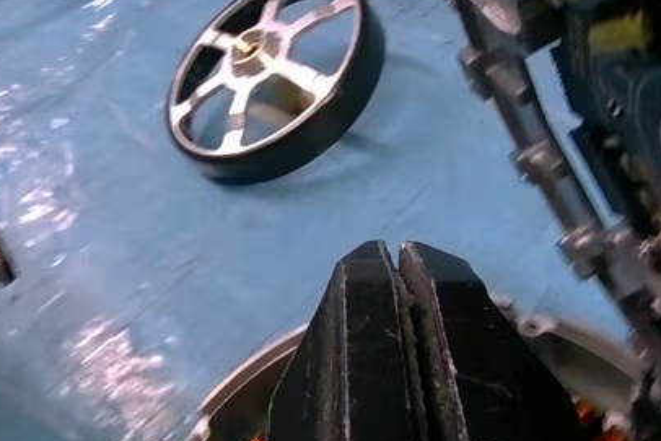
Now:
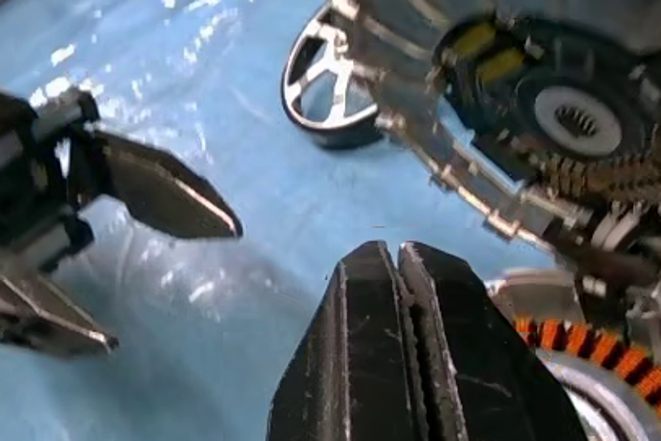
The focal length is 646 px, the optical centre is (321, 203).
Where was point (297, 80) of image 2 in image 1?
[186, 98]
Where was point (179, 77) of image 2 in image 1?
[53, 87]
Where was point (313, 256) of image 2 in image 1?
[193, 320]
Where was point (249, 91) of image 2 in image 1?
[131, 109]
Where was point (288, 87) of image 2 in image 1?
[176, 106]
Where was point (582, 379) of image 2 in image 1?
out of view
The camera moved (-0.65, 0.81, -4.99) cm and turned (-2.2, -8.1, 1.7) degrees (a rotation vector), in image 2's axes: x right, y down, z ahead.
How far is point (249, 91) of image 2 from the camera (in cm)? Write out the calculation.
Match in image 1: (131, 109)
Lens distortion: small
With the camera's turn undone = (131, 109) rotated by (2.2, 8.1, -1.7) degrees = (223, 91)
Parallax in x = 223 - 249 = -26 px
Pixels from centre = 223 - 321 = -98 px
Depth = (focal length · move right - pixels from centre · move ahead) / parallax = (646 · (-0.65) - (-98) · (-4.99)) / (-26) = (-419.9 - 489.02) / (-26) = -908.92 / (-26) = 35.0 cm
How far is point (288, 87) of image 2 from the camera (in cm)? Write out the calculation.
Match in image 1: (176, 106)
Lens distortion: small
With the camera's turn undone = (176, 106) rotated by (2.2, 8.1, -1.7) degrees = (266, 86)
Parallax in x = 266 - 288 = -22 px
Pixels from centre = 266 - 321 = -55 px
Depth = (focal length · move right - pixels from centre · move ahead) / parallax = (646 · (-0.65) - (-55) · (-4.99)) / (-22) = (-419.9 - 274.45) / (-22) = -694.35 / (-22) = 31.6 cm
